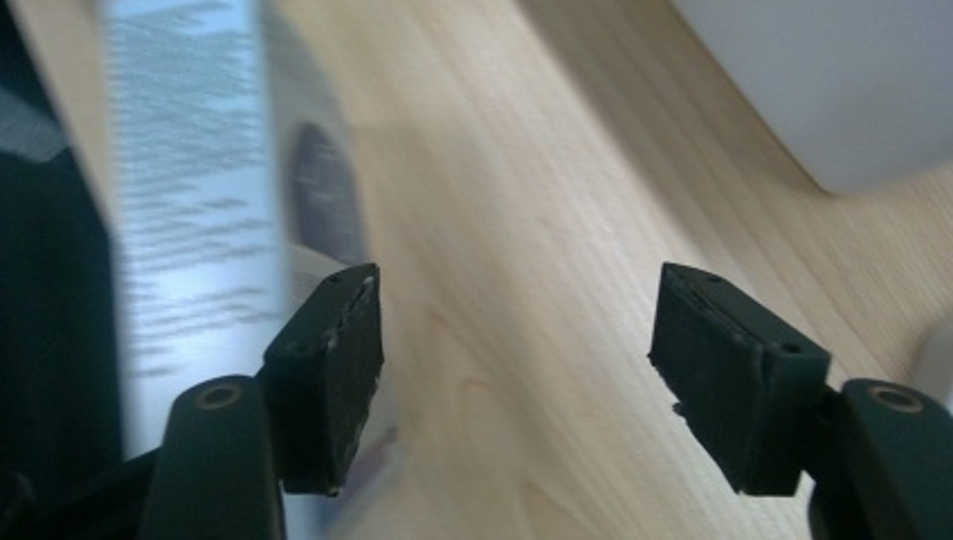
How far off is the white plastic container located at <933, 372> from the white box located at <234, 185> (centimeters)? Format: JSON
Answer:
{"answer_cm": 22.7}
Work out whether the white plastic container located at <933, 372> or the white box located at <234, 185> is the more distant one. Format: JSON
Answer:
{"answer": "white plastic container"}
